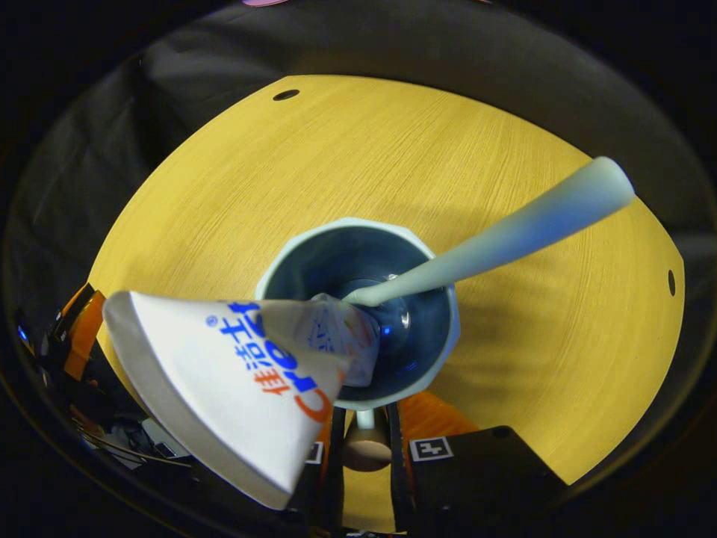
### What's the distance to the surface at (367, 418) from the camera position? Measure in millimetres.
From where the picture was taken, the surface at (367, 418) is about 75 millimetres away.

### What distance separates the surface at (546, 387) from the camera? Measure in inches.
In this image, the depth of the surface at (546, 387) is roughly 5.7 inches.

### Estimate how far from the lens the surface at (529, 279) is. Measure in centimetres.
Measured from the camera, the surface at (529, 279) is 18.1 centimetres away.

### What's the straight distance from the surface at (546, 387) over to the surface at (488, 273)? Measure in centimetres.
The surface at (488, 273) lies at a distance from the surface at (546, 387) of about 14.3 centimetres.

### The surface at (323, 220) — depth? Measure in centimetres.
The camera is separated from the surface at (323, 220) by 21.8 centimetres.

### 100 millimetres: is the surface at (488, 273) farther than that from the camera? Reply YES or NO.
YES.

